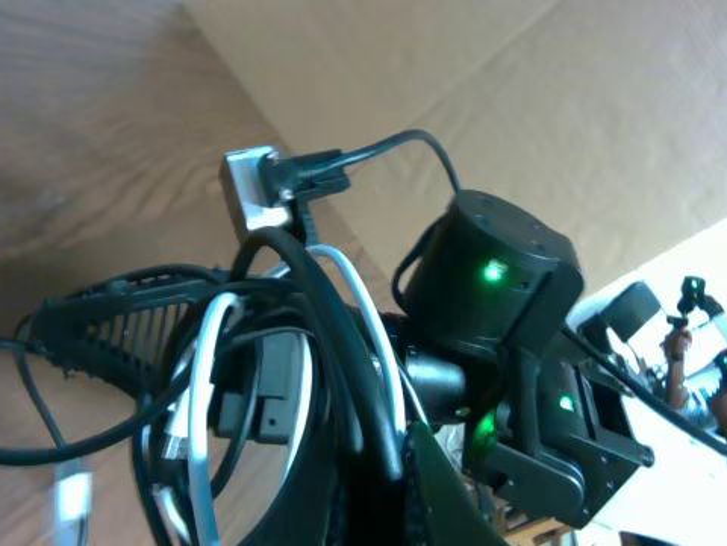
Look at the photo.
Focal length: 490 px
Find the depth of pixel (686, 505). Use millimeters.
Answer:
242
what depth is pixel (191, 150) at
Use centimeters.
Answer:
65.9
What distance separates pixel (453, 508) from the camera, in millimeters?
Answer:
62
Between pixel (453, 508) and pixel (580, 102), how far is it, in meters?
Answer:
0.782
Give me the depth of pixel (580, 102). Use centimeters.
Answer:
72.0
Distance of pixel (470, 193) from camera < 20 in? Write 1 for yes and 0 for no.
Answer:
1
